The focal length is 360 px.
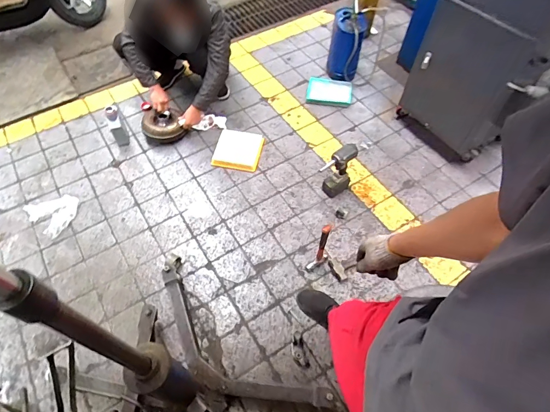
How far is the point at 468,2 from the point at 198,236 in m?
1.355

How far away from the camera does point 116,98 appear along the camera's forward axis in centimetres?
214.7

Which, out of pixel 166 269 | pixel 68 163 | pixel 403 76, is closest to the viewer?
pixel 166 269

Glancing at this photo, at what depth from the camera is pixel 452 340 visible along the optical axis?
0.396 metres

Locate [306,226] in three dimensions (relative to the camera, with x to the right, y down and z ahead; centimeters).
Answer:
(14.3, 9.5, 167.8)

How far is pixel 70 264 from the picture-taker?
154.9 centimetres

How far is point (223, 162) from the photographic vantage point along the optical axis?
6.045ft

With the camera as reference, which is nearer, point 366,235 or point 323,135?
point 366,235

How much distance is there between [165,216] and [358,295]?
944 millimetres

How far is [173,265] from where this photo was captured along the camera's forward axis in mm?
1499

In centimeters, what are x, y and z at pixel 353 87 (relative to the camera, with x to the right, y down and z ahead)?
(46.8, -71.5, 218.4)

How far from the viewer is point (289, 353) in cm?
136.1

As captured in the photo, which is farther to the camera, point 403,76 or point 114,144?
point 403,76

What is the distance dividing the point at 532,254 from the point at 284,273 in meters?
1.270

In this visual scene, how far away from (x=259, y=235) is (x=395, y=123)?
1025 millimetres

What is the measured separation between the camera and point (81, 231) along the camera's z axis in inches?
64.87

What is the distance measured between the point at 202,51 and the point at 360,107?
934 mm

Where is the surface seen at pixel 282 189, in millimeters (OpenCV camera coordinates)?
(34, -82, 1792)

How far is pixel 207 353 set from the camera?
1380mm

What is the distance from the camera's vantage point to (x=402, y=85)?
7.195ft

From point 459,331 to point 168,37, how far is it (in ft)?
5.536

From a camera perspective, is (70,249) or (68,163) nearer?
(70,249)

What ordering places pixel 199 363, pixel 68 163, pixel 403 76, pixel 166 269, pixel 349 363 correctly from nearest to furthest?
pixel 349 363 → pixel 199 363 → pixel 166 269 → pixel 68 163 → pixel 403 76
